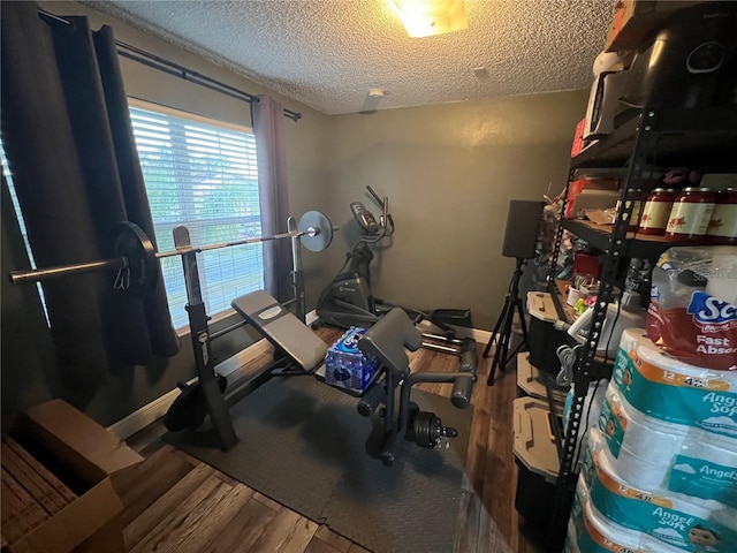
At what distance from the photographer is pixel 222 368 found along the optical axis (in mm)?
2381

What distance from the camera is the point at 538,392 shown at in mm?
1659

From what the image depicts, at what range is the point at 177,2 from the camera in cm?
140

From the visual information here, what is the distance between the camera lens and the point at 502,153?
8.64 feet

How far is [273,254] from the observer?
2568mm

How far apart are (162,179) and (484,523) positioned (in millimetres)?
2501

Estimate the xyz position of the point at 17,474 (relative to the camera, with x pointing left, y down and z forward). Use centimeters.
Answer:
(124, 70, 109)

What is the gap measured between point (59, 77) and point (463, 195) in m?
2.68

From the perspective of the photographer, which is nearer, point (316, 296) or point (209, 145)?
point (209, 145)

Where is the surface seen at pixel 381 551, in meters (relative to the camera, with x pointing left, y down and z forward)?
(-0.05, 1.10, 1.23)

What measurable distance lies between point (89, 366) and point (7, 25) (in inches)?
55.1

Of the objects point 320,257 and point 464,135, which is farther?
point 320,257

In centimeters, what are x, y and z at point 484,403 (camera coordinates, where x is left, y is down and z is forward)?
(-80, 88, 213)

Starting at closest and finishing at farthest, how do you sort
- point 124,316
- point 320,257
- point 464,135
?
1. point 124,316
2. point 464,135
3. point 320,257

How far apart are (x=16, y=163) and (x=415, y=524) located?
2.22 m

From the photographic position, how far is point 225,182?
2320 millimetres

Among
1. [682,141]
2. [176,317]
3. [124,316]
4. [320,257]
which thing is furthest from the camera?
[320,257]

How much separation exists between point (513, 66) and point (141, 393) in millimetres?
3072

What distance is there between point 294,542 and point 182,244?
1.41m

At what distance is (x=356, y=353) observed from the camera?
1720 mm

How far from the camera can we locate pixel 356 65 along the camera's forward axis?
77.9 inches

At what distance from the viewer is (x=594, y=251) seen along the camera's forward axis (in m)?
1.57
